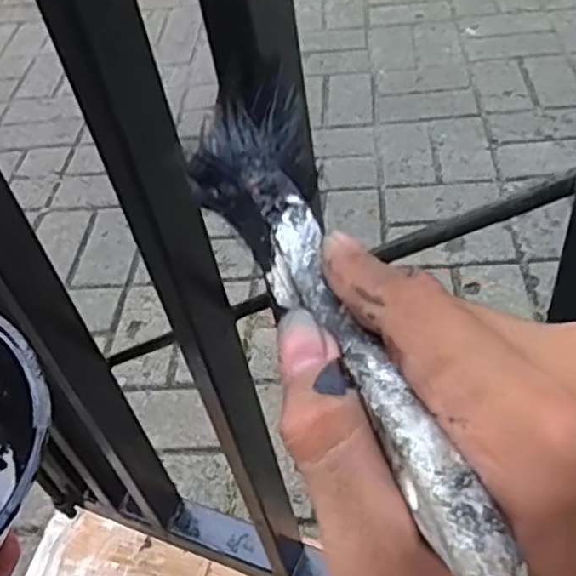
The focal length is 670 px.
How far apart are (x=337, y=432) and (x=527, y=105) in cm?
134.5

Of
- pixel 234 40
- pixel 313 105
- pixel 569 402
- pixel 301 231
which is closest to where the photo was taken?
pixel 569 402

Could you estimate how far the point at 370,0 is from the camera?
1.735 metres

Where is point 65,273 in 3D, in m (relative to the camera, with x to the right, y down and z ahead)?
(-0.385, -0.025, 1.180)

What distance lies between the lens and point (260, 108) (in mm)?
221

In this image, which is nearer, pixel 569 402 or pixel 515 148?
pixel 569 402

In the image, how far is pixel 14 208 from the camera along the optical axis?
16.43 inches

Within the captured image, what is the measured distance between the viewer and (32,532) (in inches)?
32.60

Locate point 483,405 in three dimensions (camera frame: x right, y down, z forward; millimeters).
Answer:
(39, 23, 132)

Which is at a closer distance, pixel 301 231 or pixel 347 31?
pixel 301 231

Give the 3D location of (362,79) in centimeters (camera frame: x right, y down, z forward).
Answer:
(16.5, -45.8, 148.2)

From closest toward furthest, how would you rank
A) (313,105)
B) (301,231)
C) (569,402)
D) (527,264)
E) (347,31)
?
1. (569,402)
2. (301,231)
3. (527,264)
4. (313,105)
5. (347,31)

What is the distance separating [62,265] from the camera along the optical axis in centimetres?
119.9

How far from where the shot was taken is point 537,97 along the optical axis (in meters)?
1.358

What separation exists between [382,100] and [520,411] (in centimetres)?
135.8

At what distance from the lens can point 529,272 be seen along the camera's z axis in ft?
3.347

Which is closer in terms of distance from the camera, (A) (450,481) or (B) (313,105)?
(A) (450,481)

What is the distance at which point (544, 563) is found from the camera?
13.2 cm

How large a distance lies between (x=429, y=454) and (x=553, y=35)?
1625mm

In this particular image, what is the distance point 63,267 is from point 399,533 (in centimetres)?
114.1

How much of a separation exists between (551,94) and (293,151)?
1.310 m

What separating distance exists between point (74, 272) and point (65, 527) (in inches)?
20.13

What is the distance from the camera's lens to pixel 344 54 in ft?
5.148
